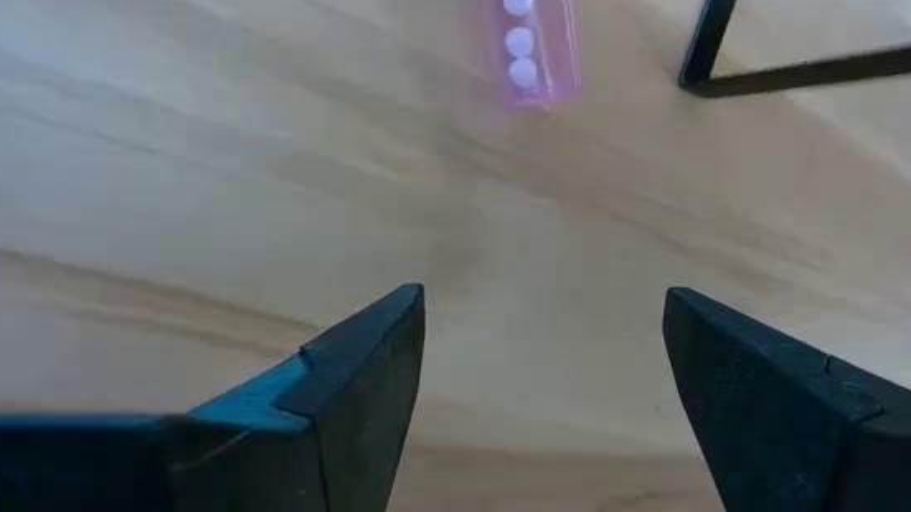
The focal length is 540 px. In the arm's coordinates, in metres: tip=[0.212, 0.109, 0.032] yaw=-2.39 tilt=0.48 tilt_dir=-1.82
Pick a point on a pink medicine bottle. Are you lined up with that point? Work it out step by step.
Pink medicine bottle: at (522, 4)
Going straight down, the gripper lands at: (474, 271)
Error right in the picture ≈ 0.015 m
Error up in the picture ≈ 0.076 m
Picture right, in the arm's axes = (cos(yaw), sin(yaw)) = (cos(-2.39), sin(-2.39)) = (-0.731, -0.683)
Picture up, in the arm's axes = (-sin(yaw), cos(yaw)) = (0.683, -0.731)
Move = error right * picture right + error up * picture up = 0.015 * (-0.731, -0.683) + 0.076 * (0.683, -0.731) = (0.041, -0.066) m
Goal = tip + move = (0.212, 0.109) + (0.041, -0.066) = (0.253, 0.043) m
Length of the move = sqrt(0.041^2 + (-0.066)^2) = 0.078 m
Lined up (within 0.02 m)? 0.078 >= 0.02, so no
